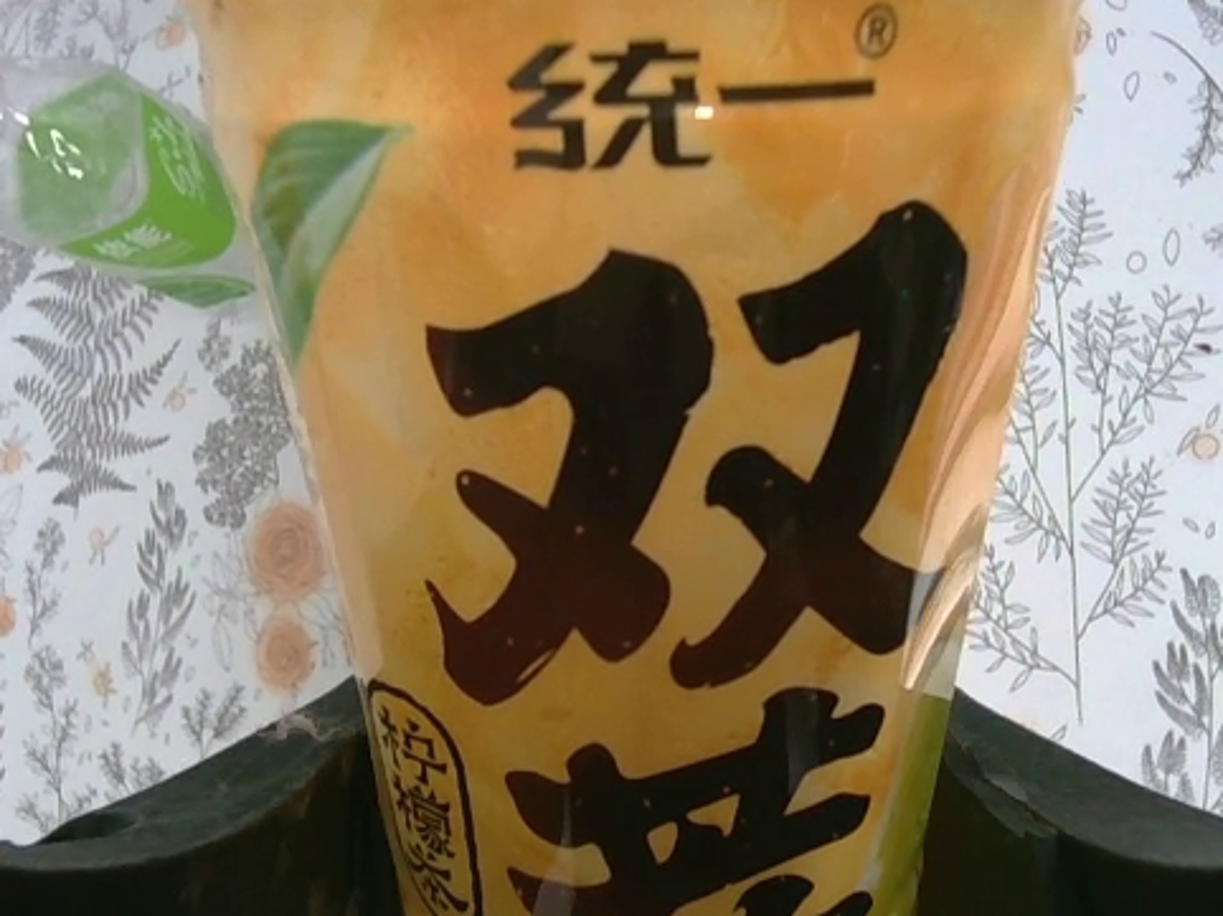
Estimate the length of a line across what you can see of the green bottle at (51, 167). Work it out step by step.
Actual size ≈ 6.3 cm
Endpoints: (24, 242), (90, 63)
Size in pixels = √((90 − 24)² + (242 − 63)²) = 191 px
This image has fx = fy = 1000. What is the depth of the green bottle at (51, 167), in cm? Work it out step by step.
Distance from the camera = focal length × actual size ÷ size in pixels = 1000 × 6.3 ÷ 191 = 33.0 cm
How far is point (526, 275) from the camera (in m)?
0.05
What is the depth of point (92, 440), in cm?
45.1
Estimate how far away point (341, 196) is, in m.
0.06
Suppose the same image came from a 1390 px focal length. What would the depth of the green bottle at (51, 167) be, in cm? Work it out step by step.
Distance from the camera = focal length × actual size ÷ size in pixels = 1390 × 6.3 ÷ 191 = 45.8 cm
